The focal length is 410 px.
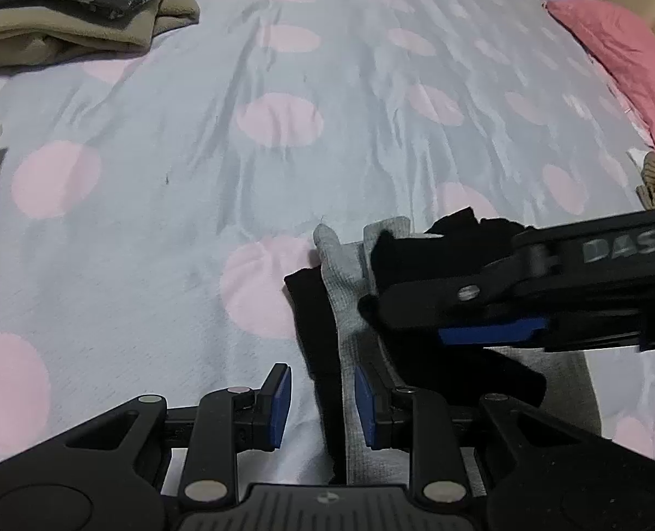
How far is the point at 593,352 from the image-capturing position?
0.291 meters

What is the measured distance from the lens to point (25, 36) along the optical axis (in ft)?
0.818

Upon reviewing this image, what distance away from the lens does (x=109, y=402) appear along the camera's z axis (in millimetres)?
184

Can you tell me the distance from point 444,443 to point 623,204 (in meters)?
0.546

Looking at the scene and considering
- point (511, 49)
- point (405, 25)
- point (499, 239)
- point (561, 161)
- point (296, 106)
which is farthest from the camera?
point (511, 49)

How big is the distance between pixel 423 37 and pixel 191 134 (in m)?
0.394

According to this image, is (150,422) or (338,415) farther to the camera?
(338,415)

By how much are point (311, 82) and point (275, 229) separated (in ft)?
0.586

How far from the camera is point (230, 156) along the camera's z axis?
11.19 inches

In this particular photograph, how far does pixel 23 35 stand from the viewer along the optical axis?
0.247 metres

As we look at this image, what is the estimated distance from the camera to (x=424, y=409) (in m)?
0.088

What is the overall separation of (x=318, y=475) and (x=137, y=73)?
34.8 centimetres

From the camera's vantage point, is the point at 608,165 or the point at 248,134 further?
the point at 608,165

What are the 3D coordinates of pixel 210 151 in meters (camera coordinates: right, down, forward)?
(-0.086, -0.084, 0.281)

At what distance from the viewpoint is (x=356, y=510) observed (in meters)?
0.054

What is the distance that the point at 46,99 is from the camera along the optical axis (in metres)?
0.265

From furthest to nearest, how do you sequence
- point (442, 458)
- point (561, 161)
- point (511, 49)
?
point (511, 49), point (561, 161), point (442, 458)

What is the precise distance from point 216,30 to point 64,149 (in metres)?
0.220

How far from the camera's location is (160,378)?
19.9 centimetres

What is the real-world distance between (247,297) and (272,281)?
1.9 centimetres

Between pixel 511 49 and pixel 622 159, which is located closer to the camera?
pixel 622 159

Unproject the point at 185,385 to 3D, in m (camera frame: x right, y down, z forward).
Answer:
(-0.076, 0.064, 0.201)

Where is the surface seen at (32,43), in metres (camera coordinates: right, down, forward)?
(-0.271, -0.208, 0.255)
